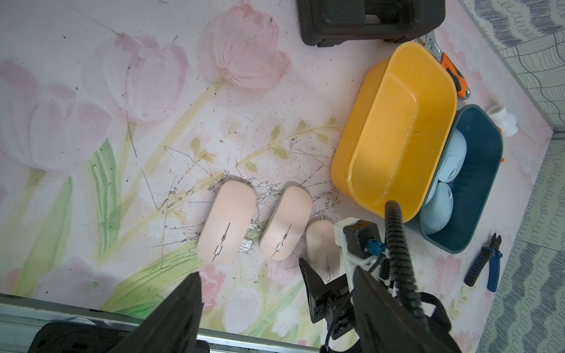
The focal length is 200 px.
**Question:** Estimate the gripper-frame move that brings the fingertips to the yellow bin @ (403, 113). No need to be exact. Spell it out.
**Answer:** right by two hundred thirty-seven millimetres, then up by twelve millimetres, then forward by three hundred twenty-one millimetres

